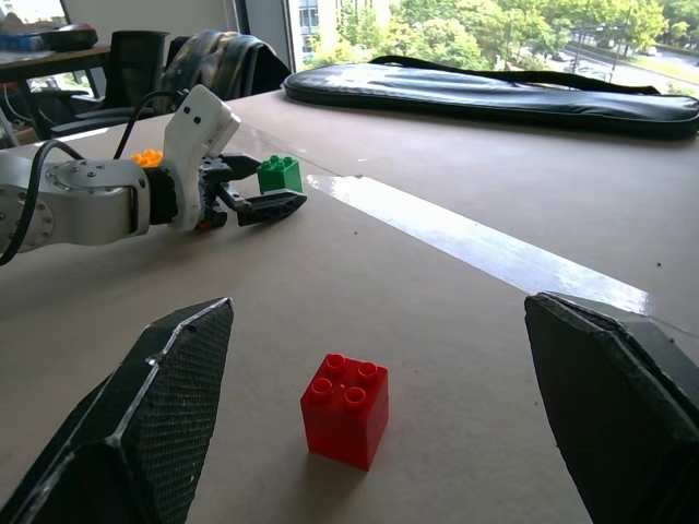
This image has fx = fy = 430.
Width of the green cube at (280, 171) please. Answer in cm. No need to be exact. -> 4
